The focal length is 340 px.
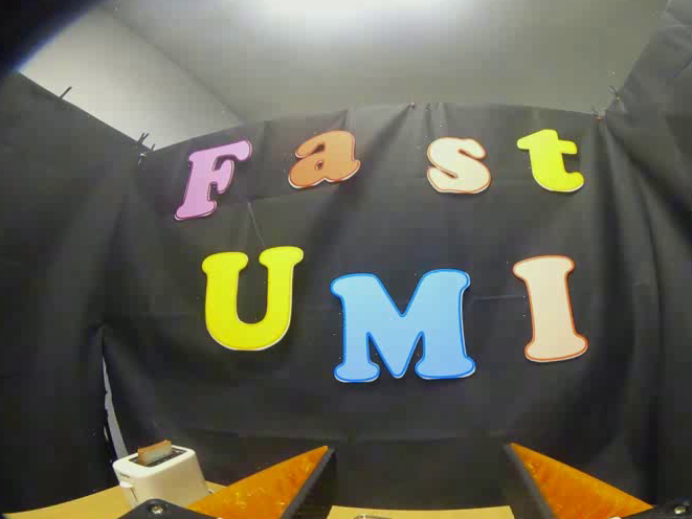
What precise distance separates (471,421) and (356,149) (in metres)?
0.867

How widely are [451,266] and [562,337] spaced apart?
0.318 meters

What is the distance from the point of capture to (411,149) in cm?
90.9

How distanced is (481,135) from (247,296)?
2.669 feet

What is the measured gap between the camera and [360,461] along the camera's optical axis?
25.47 inches

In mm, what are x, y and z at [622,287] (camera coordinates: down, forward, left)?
(47, 620, -646)

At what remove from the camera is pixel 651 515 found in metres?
0.036

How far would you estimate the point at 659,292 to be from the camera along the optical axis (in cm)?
53.6

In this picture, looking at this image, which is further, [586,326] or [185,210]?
[185,210]

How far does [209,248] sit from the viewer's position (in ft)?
3.133

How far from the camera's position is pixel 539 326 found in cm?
65.3

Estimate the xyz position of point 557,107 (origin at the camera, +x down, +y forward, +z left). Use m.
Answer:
(-0.649, 0.911, -0.667)

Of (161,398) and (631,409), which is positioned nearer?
(631,409)

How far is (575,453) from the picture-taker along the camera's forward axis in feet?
1.696

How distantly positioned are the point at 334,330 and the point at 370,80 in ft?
6.293

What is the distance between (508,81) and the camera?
1.662 m

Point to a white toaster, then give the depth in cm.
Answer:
[160,475], 46.9 cm
